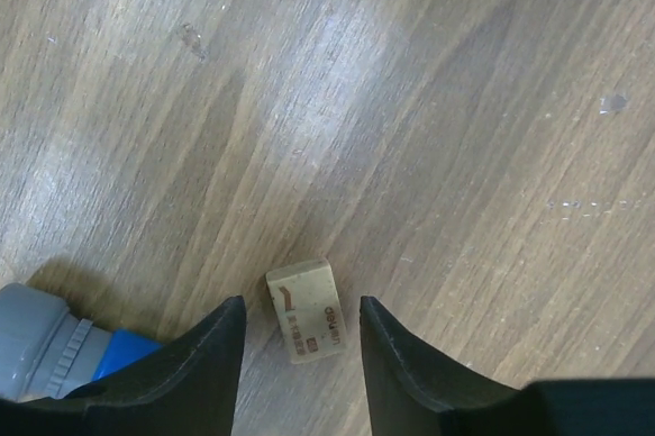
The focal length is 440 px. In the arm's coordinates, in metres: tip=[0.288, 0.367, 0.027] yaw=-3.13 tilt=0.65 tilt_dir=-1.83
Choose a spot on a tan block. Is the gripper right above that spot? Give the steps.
Tan block: at (307, 311)
Spot straight below the gripper: (300, 306)
Error right in the picture ≈ 0.002 m
Error up in the picture ≈ -0.001 m
Picture right, in the arm's axes = (cos(yaw), sin(yaw)) = (cos(-3.13), sin(-3.13)) = (-1.000, -0.012)
Picture up, in the arm's axes = (-sin(yaw), cos(yaw)) = (0.012, -1.000)
Move = error right × picture right + error up × picture up = 0.002 × (-1.000, -0.012) + (-0.001) × (0.012, -1.000) = (-0.002, 0.001) m
New position = tip + move = (0.288, 0.367) + (-0.002, 0.001) = (0.286, 0.368) m
Length of the move = √((-0.002)² + 0.001²) = 0.002 m
Lined up (within 0.02 m)? 0.002 < 0.02, so yes
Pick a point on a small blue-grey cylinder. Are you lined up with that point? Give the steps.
Small blue-grey cylinder: at (46, 342)
Spot straight below the gripper: (300, 306)
Error right in the picture ≈ -0.074 m
Error up in the picture ≈ 0.001 m
Picture right, in the arm's axes = (cos(yaw), sin(yaw)) = (cos(-3.13), sin(-3.13)) = (-1.000, -0.012)
Picture up, in the arm's axes = (-sin(yaw), cos(yaw)) = (0.012, -1.000)
Move = error right × picture right + error up × picture up = -0.074 × (-1.000, -0.012) + 0.001 × (0.012, -1.000) = (0.074, 0.000) m
New position = tip + move = (0.288, 0.367) + (0.074, 0.000) = (0.362, 0.367) m
Length of the move = √(0.074² + 0.000²) = 0.074 m
Lined up (within 0.02 m)? 0.074 ≥ 0.02, so no
